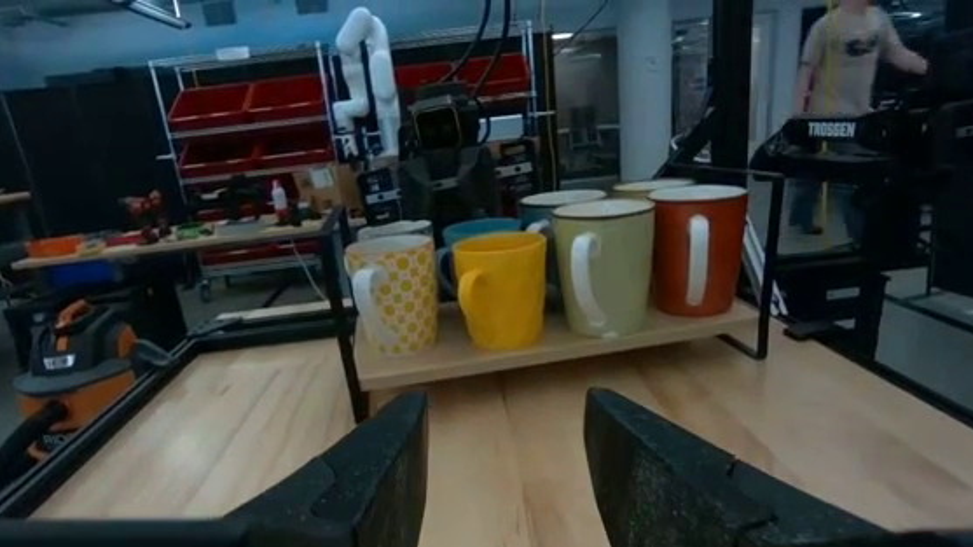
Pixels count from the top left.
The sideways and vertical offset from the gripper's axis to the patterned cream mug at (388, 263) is 8 centimeters to the left and 7 centimeters down.
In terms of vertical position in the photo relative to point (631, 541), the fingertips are further up.
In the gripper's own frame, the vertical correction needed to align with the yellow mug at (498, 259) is 7 centimeters down.
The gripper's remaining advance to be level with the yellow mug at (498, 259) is 40 centimeters.
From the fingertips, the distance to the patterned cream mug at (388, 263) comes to 42 centimeters.
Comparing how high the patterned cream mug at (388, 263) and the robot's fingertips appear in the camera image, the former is higher.
